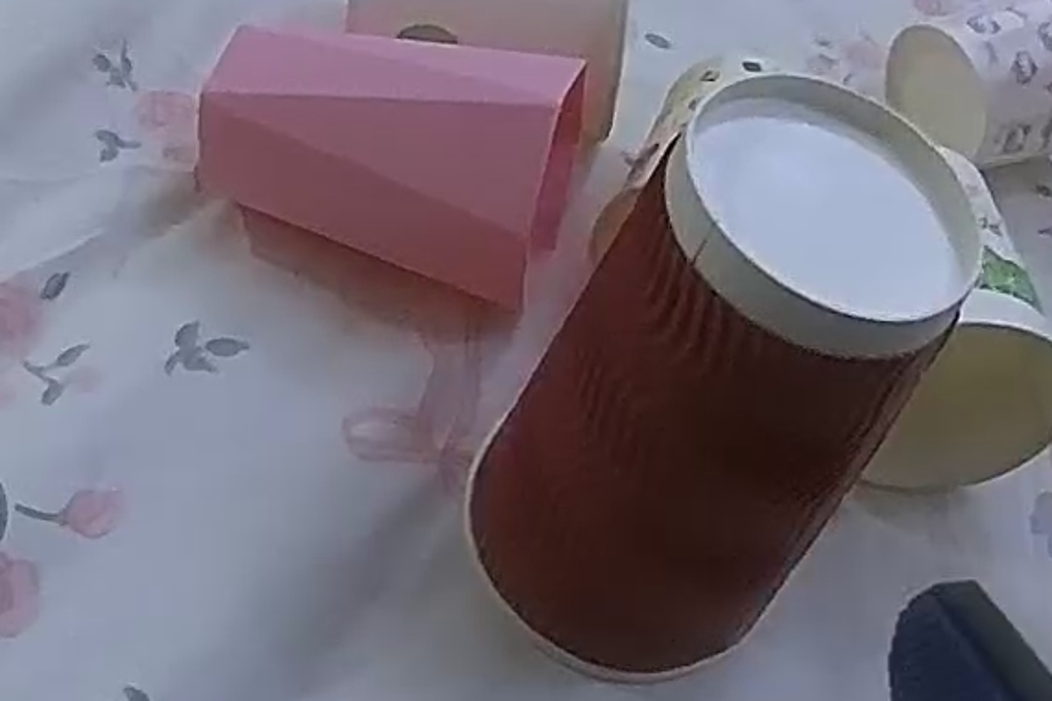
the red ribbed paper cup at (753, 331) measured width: 63 millimeters.
